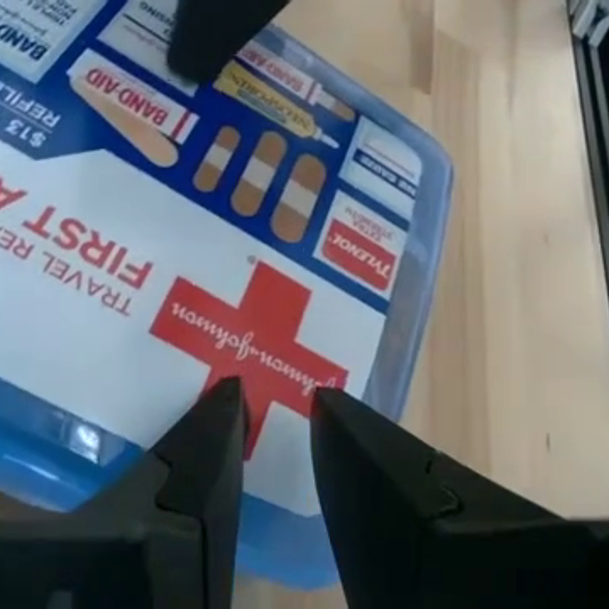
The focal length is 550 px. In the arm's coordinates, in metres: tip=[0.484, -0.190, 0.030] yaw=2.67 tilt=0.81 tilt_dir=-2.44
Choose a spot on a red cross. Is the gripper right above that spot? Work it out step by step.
Red cross: pixel (254, 344)
Spot straight below the gripper: (269, 409)
Offset right in the image ~ -0.004 m
Offset up in the image ~ 0.014 m
Image right, in the arm's axes = (cos(yaw), sin(yaw)) = (cos(2.67), sin(2.67)) = (-0.891, 0.454)
Image up, in the arm's axes = (-sin(yaw), cos(yaw)) = (-0.454, -0.891)
Move = offset right * image right + offset up * image up = -0.004 * (-0.891, 0.454) + 0.014 * (-0.454, -0.891) = (-0.003, -0.014) m
New position = tip + move = (0.484, -0.190) + (-0.003, -0.014) = (0.481, -0.204) m
Distance to move = sqrt((-0.003)**2 + (-0.014)**2) = 0.014 m
Lined up (within 0.02 m)? 0.014 < 0.02, so yes
